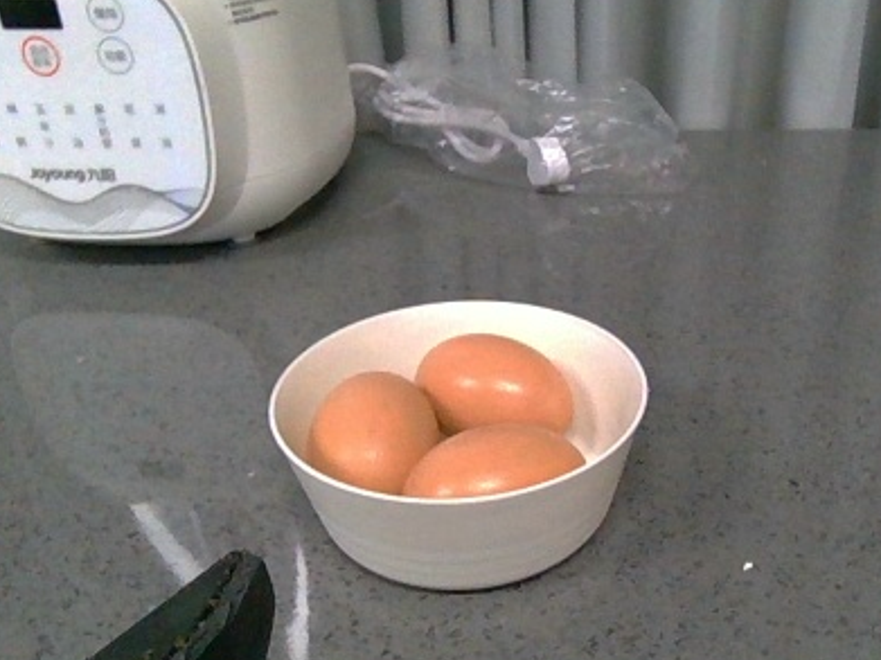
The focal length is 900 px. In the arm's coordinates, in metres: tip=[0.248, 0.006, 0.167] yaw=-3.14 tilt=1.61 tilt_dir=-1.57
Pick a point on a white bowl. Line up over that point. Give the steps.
White bowl: pixel (472, 543)
Going straight down, the gripper lands: below the picture
Gap right in the picture ≈ -0.032 m
Gap up in the picture ≈ 0.120 m
Picture right, in the arm's axes = (cos(yaw), sin(yaw)) = (cos(-3.14), sin(-3.14)) = (-1.000, -0.002)
Picture up, in the arm's axes = (-sin(yaw), cos(yaw)) = (0.002, -1.000)
Move = gap right × picture right + gap up × picture up = -0.032 × (-1.000, -0.002) + 0.120 × (0.002, -1.000) = (0.032, -0.120) m
New position = tip + move = (0.248, 0.006) + (0.032, -0.120) = (0.280, -0.114) m
Distance to move = √(0.032² + (-0.120)²) = 0.124 m
Lined up already (within 0.02 m)? 0.124 ≥ 0.02, so no
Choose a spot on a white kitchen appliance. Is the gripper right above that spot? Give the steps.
White kitchen appliance: pixel (118, 21)
Going straight down, the gripper lands: below the picture
Gap right in the picture ≈ -0.204 m
Gap up in the picture ≈ 0.355 m
Picture right, in the arm's axes = (cos(yaw), sin(yaw)) = (cos(-3.14), sin(-3.14)) = (-1.000, -0.002)
Picture up, in the arm's axes = (-sin(yaw), cos(yaw)) = (0.002, -1.000)
Move = gap right × picture right + gap up × picture up = -0.204 × (-1.000, -0.002) + 0.355 × (0.002, -1.000) = (0.205, -0.355) m
New position = tip + move = (0.248, 0.006) + (0.205, -0.355) = (0.453, -0.349) m
Distance to move = √(0.205² + (-0.355)²) = 0.410 m
Lined up (within 0.02 m)? 0.410 ≥ 0.02, so no
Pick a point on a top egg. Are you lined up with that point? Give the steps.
Top egg: pixel (478, 377)
Going straight down, the gripper lands: below the picture
Gap right in the picture ≈ -0.034 m
Gap up in the picture ≈ 0.189 m
Picture right, in the arm's axes = (cos(yaw), sin(yaw)) = (cos(-3.14), sin(-3.14)) = (-1.000, -0.002)
Picture up, in the arm's axes = (-sin(yaw), cos(yaw)) = (0.002, -1.000)
Move = gap right × picture right + gap up × picture up = -0.034 × (-1.000, -0.002) + 0.189 × (0.002, -1.000) = (0.034, -0.189) m
New position = tip + move = (0.248, 0.006) + (0.034, -0.189) = (0.282, -0.183) m
Distance to move = √(0.034² + (-0.189)²) = 0.192 m
Lined up (within 0.02 m)? 0.192 ≥ 0.02, so no
